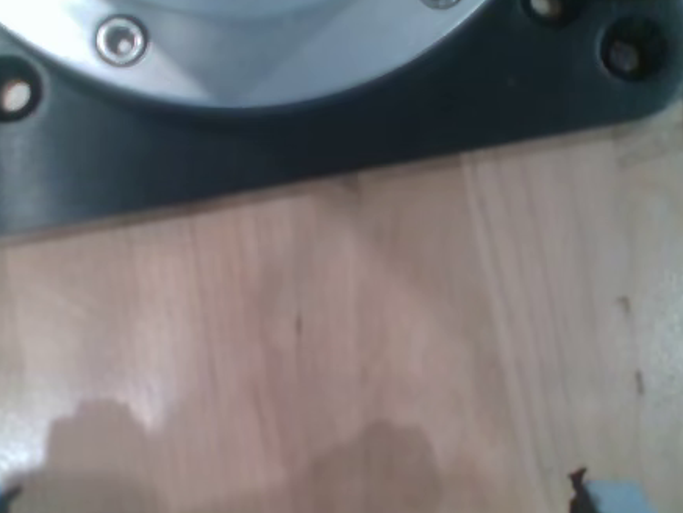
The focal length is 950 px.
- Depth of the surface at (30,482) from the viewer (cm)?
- approximately 17 centimetres
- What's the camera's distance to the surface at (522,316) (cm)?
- approximately 18 centimetres
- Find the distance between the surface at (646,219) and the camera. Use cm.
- approximately 18 centimetres
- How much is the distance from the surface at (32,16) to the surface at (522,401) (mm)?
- approximately 108 millimetres
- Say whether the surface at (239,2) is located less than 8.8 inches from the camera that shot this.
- yes
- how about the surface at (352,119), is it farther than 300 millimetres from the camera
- no
